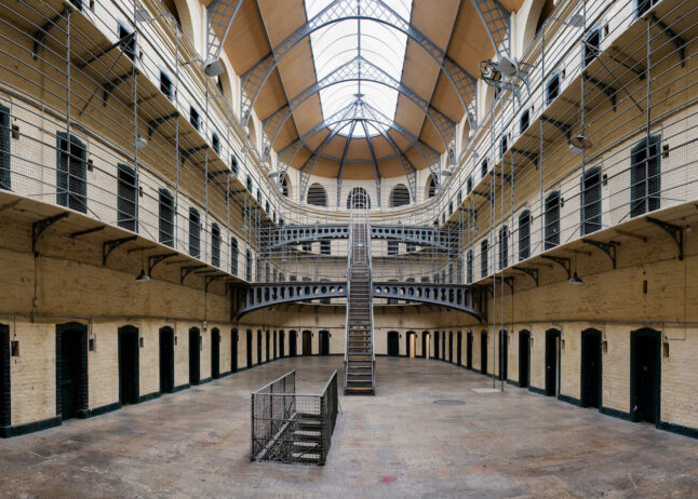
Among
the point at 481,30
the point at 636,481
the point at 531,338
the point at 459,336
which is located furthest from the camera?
the point at 459,336

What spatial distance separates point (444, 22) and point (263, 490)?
19174 mm

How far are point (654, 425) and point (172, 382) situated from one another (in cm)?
1203

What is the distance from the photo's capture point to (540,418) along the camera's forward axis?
10.3 m

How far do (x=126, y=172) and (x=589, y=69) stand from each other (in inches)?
420

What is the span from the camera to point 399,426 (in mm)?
9584

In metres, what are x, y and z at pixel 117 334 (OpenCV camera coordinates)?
(-5.44, 1.99, 10.86)

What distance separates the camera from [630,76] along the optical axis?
9.69 meters

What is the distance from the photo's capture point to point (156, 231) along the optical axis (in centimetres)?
1259

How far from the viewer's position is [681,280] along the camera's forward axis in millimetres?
8660

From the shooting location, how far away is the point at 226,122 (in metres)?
18.4

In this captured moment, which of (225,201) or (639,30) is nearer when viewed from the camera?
(639,30)

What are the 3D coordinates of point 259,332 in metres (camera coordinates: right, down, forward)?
(-4.61, 4.26, 23.99)

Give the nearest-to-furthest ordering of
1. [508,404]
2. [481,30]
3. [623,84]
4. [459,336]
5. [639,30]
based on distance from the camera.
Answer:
[639,30], [623,84], [508,404], [481,30], [459,336]

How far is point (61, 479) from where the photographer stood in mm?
6200

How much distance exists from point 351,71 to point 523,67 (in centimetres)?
1385

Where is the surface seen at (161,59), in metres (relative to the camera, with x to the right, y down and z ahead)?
(-5.03, -5.08, 12.30)

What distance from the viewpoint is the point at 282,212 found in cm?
2989

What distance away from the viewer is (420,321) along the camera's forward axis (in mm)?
30729

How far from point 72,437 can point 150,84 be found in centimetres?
733

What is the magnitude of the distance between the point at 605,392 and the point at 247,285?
43.1ft

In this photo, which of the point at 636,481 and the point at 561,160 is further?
the point at 561,160

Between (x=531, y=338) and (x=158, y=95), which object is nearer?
(x=158, y=95)
